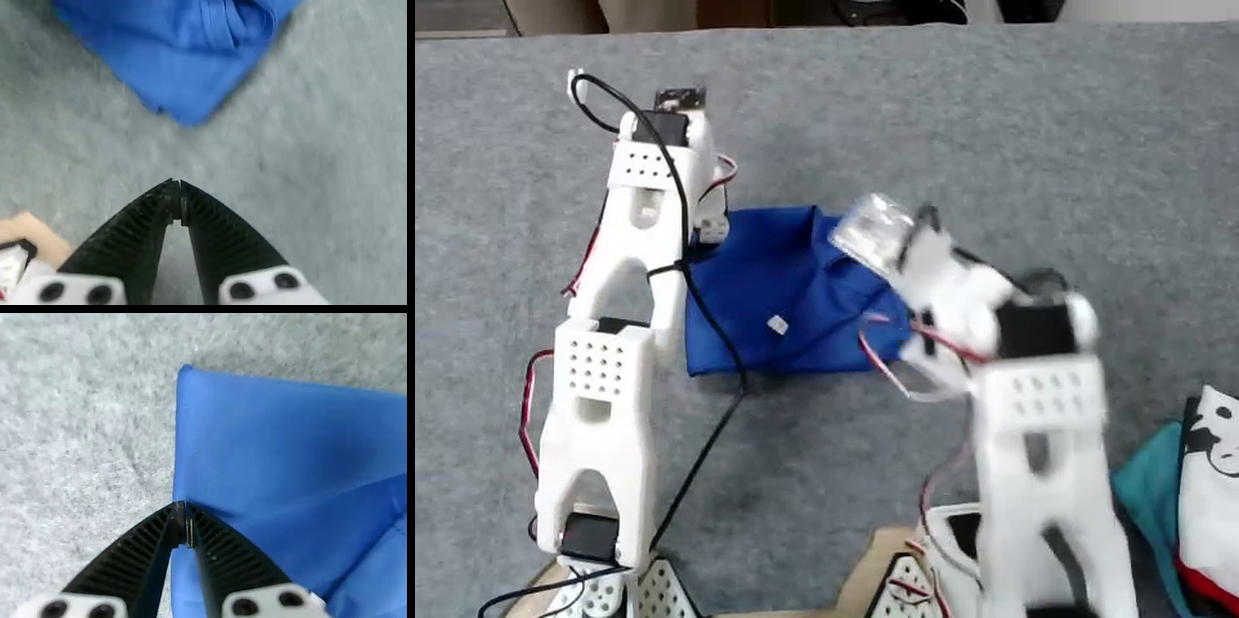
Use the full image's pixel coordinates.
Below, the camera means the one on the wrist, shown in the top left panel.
- the surface at [274, 166] distance from viewpoint (millimeters): 252
- range to the blue shirt seen at [172, 57] (millimeters): 216
- lens-to-surface at [66, 84] distance (millimeters): 211
- distance from camera to the surface at [52, 149] (millimeters): 218
